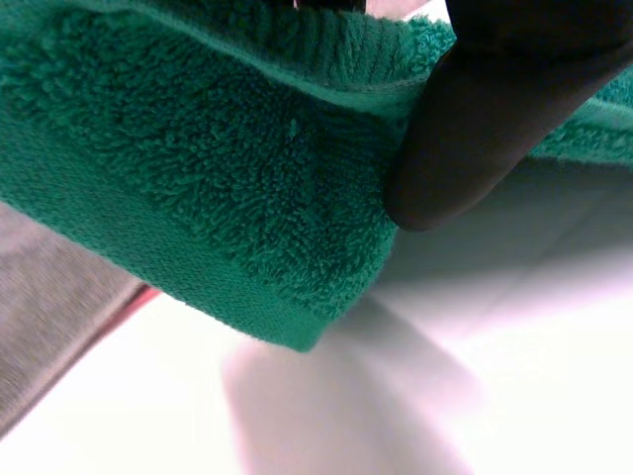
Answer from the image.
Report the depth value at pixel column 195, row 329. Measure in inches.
I'd estimate 9.2 inches.
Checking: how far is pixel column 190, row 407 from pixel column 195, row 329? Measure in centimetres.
About 5.4 centimetres apart.
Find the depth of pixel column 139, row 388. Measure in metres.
Roughly 0.214 metres from the viewpoint.
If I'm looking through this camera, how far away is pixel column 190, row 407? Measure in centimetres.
About 19.0 centimetres.
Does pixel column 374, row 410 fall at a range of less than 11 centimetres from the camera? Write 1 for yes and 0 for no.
0
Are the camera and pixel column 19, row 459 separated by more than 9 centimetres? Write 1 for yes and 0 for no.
1
